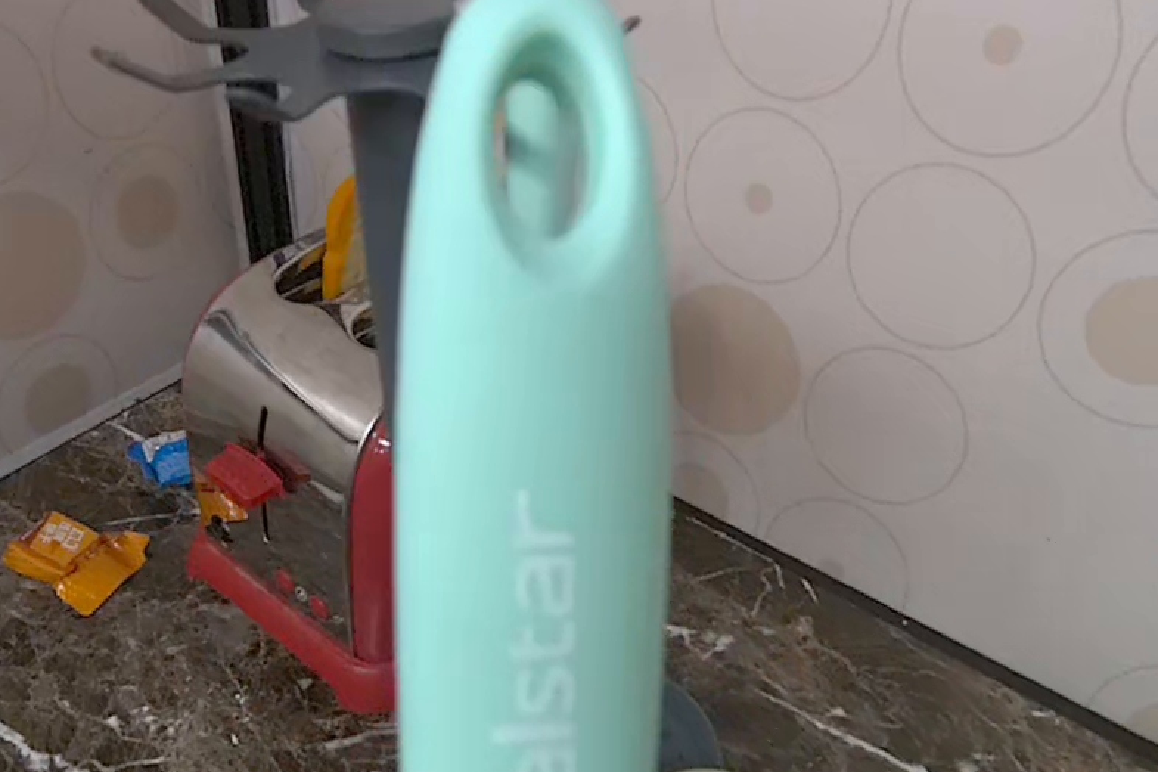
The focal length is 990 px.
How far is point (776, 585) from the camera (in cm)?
66.0
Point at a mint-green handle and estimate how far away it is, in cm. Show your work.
Location: (536, 275)
Opposite edges: (396, 669), (662, 663)
Size in pixels = sqrt((662 - 396)^2 + (669 - 663)^2) = 266 px
Actual size: about 2.0 cm
Distance = focal length * actual size / size in pixels = 990 * 2.0 / 266 = 7.4 cm
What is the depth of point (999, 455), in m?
0.60
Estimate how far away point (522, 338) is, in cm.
7.0
